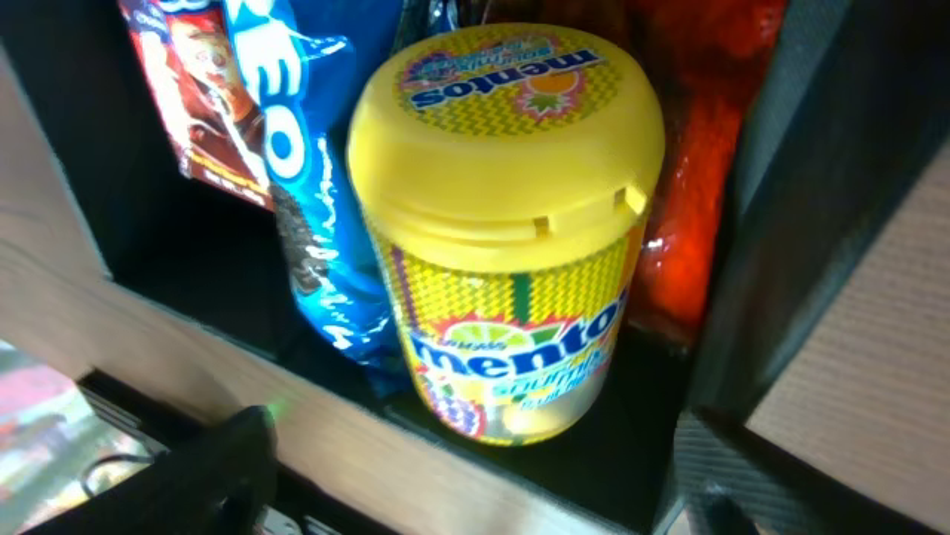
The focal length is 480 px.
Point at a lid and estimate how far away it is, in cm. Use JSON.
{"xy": [506, 131], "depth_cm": 7.1}
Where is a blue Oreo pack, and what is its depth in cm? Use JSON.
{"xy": [312, 45], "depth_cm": 8.8}
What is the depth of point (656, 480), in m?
0.121
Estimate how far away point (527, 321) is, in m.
0.085
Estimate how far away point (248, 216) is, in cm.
18.6
